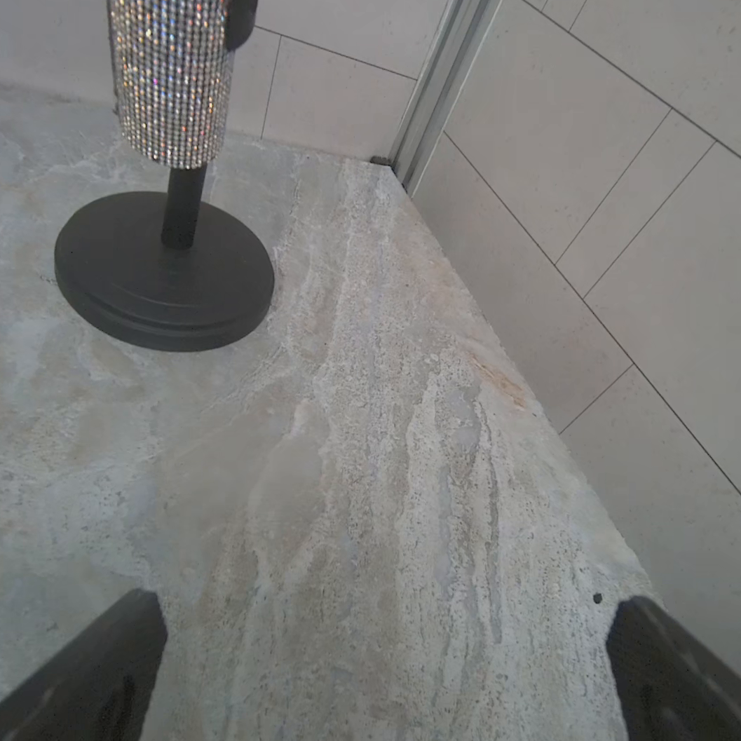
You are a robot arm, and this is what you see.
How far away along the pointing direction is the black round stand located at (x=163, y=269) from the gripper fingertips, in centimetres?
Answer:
18.2 centimetres.
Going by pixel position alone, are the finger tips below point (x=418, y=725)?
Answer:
No.
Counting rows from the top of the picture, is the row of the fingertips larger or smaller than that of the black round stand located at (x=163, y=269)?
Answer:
The row number is larger for the fingertips.
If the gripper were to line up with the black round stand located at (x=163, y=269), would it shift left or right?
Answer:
Easy: left.
